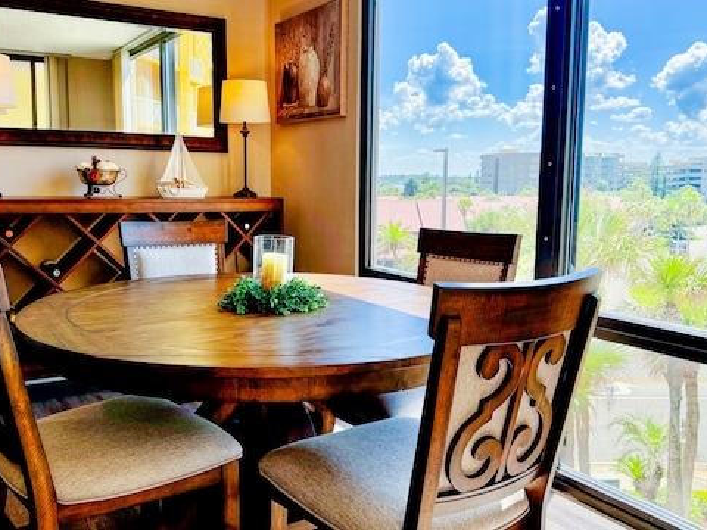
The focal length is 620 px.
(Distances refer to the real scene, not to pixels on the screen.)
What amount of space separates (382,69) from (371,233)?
858 mm

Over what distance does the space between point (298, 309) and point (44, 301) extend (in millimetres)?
818

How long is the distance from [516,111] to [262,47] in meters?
2.11

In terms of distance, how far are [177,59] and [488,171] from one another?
217cm

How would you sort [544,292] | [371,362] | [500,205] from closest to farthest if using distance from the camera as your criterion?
[544,292], [371,362], [500,205]

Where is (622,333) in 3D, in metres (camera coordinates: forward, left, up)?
(2.11, -0.89, -0.23)

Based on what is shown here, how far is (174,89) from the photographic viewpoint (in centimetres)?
373

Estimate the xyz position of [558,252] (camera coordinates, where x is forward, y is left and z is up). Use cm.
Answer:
(230, -75, 5)

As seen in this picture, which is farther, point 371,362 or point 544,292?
point 371,362

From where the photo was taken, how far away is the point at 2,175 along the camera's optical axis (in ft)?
10.8

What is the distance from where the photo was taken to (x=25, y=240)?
340cm

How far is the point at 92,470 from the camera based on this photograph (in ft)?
4.47

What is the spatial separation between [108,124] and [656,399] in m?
3.11

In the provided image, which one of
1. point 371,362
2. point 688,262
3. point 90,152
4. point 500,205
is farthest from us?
point 90,152

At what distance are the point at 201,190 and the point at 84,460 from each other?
7.81ft

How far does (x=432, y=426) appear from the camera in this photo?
41.8 inches

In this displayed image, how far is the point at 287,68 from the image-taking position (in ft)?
12.4

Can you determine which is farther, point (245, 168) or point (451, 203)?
point (245, 168)

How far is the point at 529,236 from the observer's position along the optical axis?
2434 mm

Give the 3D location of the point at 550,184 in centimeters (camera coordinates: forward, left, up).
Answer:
(231, -72, 30)

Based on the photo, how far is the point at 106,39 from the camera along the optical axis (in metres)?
3.51

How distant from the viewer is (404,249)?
10.4 ft

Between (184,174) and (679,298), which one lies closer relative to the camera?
(679,298)
